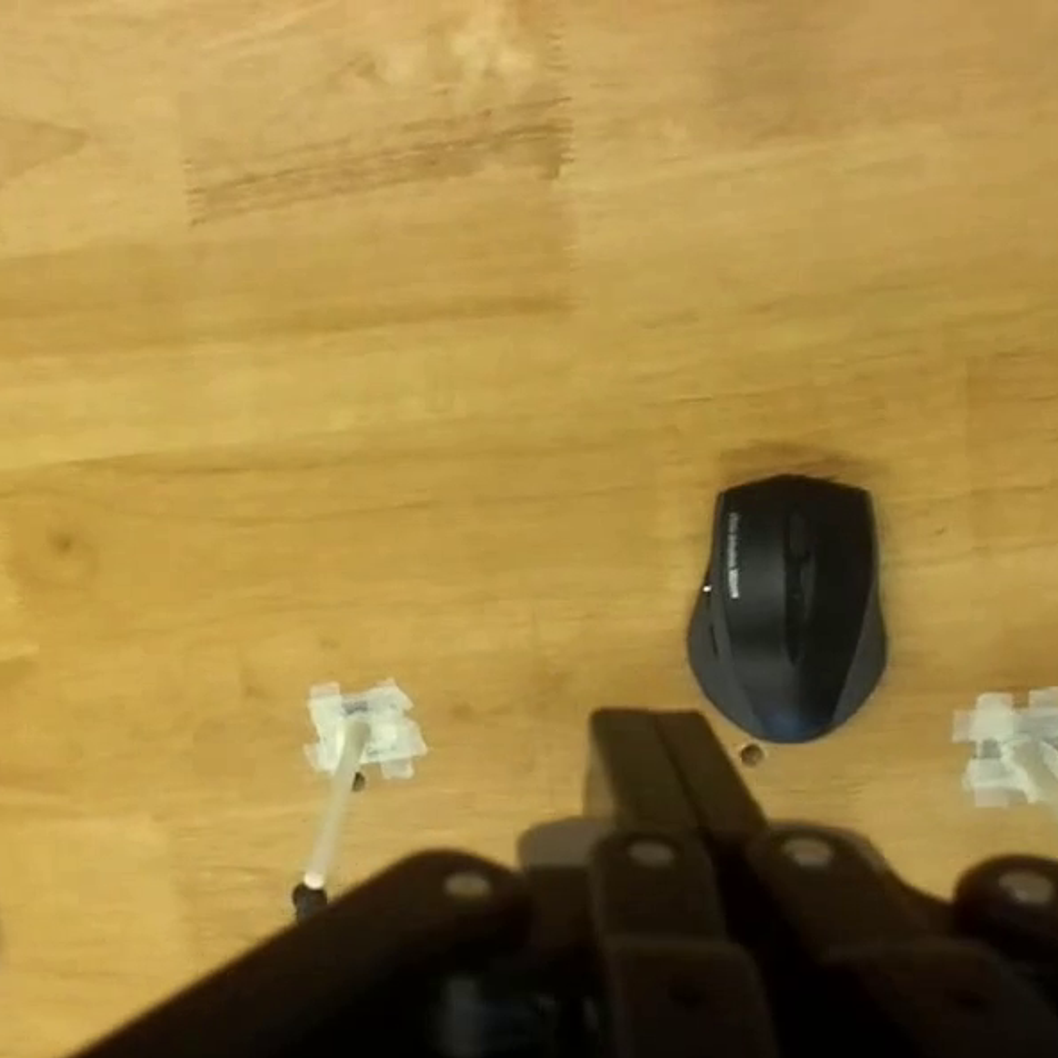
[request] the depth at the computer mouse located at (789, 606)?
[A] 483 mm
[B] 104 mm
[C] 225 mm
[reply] A
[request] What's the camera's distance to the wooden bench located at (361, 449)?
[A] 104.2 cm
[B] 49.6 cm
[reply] B
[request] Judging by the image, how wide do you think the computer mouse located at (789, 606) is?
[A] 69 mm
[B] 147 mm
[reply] A
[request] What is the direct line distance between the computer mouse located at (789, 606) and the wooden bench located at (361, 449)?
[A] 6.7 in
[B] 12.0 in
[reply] A
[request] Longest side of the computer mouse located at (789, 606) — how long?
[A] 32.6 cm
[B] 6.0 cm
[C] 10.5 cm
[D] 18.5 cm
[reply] C
